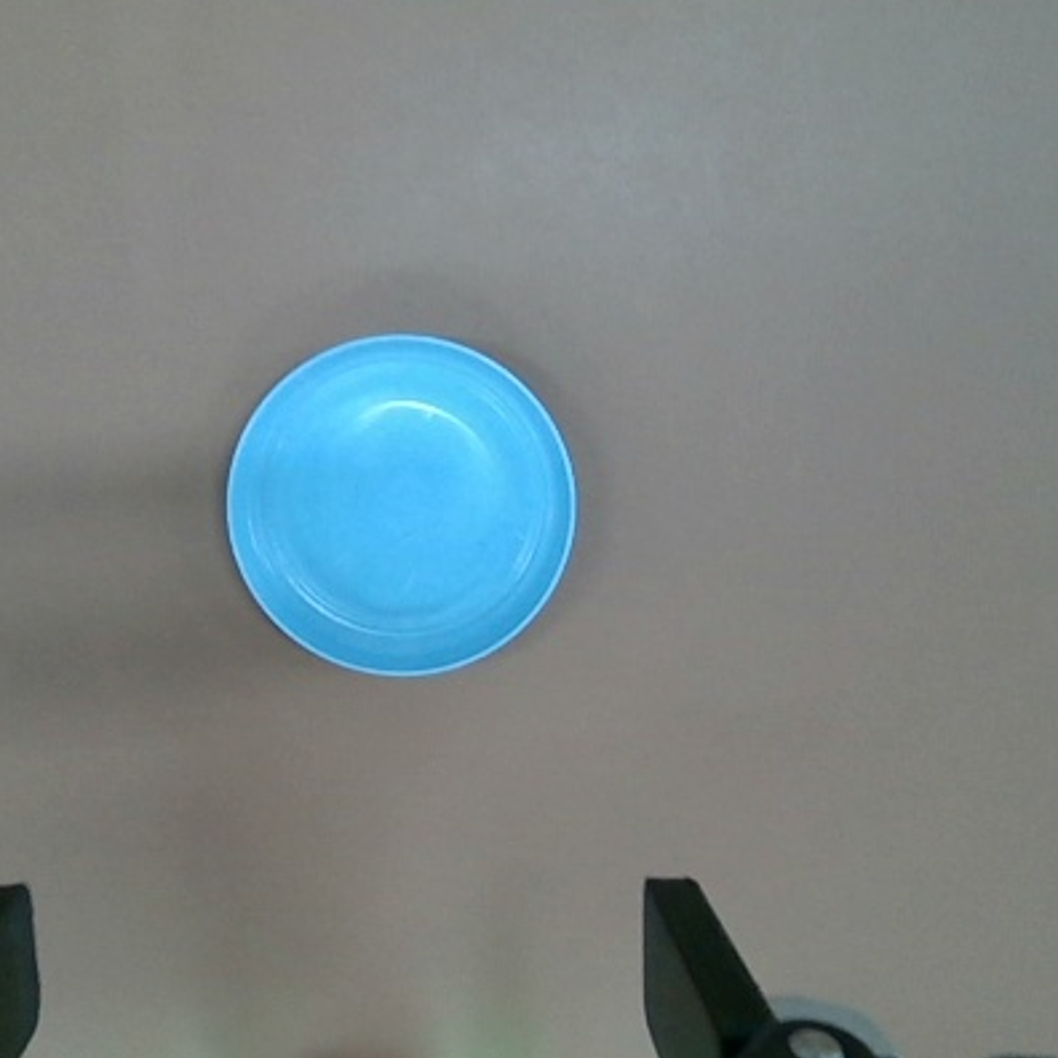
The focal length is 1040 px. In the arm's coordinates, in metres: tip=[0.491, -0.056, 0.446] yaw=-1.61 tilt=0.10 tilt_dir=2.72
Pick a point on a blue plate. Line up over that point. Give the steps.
Blue plate: pixel (404, 503)
Where the gripper would land: (409, 464)
Gap right in the picture ≈ -0.003 m
Gap up in the picture ≈ -0.023 m
Picture right, in the arm's axes = (cos(yaw), sin(yaw)) = (cos(-1.61), sin(-1.61)) = (-0.039, -0.999)
Picture up, in the arm's axes = (-sin(yaw), cos(yaw)) = (0.999, -0.039)
Move = gap right × picture right + gap up × picture up = -0.003 × (-0.039, -0.999) + (-0.023) × (0.999, -0.039) = (-0.023, 0.004) m
Target = tip + move = (0.491, -0.056) + (-0.023, 0.004) = (0.468, -0.052) m
Length of the move = √((-0.023)² + 0.004²) = 0.023 m
Lined up before moving (within 0.02 m)? 0.023 ≥ 0.02, so no
